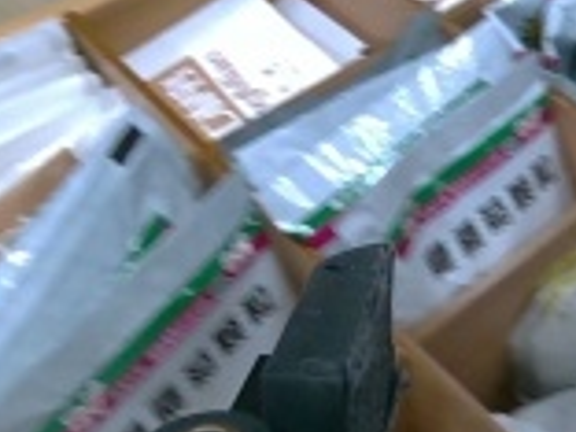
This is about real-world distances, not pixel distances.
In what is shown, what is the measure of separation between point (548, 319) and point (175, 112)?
99 mm

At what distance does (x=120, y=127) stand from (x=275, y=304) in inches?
1.88

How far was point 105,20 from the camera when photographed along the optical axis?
0.236 meters

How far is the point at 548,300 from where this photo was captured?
16.3 cm

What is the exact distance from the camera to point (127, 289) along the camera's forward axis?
150mm

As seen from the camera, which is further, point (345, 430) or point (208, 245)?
point (208, 245)

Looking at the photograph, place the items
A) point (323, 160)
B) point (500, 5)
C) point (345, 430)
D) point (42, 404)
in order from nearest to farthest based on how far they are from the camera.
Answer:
point (345, 430) < point (42, 404) < point (323, 160) < point (500, 5)

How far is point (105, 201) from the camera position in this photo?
16.6 cm

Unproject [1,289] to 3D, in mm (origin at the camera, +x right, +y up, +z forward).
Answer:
(-49, -13, 155)

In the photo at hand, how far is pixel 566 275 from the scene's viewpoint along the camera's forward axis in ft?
0.536

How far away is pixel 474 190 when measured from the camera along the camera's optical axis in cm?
17.0

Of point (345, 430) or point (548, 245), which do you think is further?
point (548, 245)

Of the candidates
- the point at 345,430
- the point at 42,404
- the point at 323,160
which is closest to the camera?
the point at 345,430

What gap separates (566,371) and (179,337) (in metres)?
0.084

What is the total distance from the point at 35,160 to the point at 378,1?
0.100 metres

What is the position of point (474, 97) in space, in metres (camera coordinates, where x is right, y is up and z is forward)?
(0.042, 0.027, 0.176)

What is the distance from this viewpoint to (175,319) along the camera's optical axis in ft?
0.505

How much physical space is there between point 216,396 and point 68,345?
0.032 metres

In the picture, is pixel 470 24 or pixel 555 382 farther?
pixel 470 24

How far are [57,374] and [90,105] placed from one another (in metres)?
0.099

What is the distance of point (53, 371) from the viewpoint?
0.143m

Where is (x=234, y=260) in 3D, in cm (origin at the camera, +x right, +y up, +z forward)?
(-1.0, -0.9, 16.3)

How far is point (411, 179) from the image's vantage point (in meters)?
0.163
